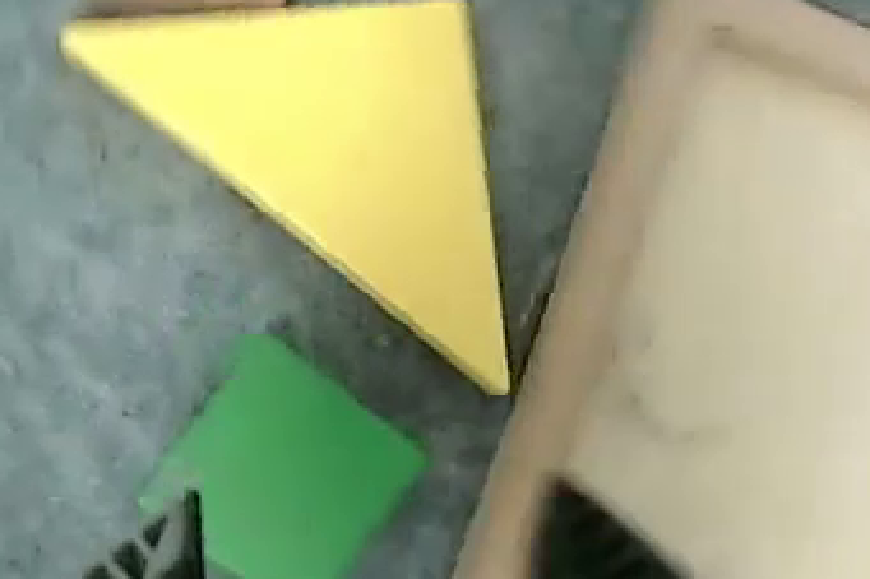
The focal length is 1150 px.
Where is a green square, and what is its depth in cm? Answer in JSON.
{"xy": [302, 470], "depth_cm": 18.7}
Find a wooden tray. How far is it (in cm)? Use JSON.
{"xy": [840, 355], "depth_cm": 19.0}
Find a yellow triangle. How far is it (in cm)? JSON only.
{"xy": [335, 113], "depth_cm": 18.5}
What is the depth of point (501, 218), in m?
0.194
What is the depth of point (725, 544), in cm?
19.1
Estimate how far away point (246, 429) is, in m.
0.186
